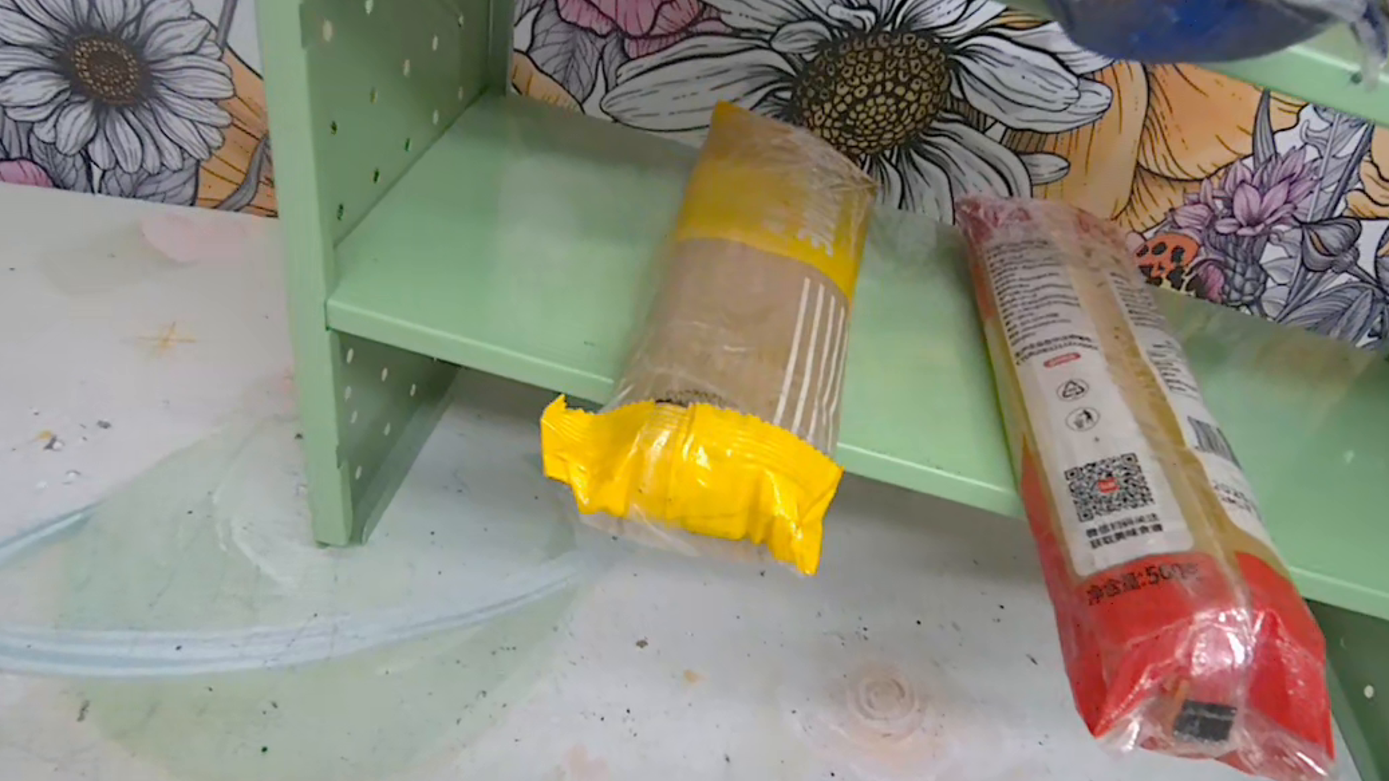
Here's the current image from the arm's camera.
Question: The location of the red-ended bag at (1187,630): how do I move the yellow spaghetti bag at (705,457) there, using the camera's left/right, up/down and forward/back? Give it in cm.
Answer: 13.0 centimetres to the right / 4.4 centimetres down / 0.3 centimetres forward.

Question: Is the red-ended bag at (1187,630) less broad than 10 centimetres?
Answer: Yes.

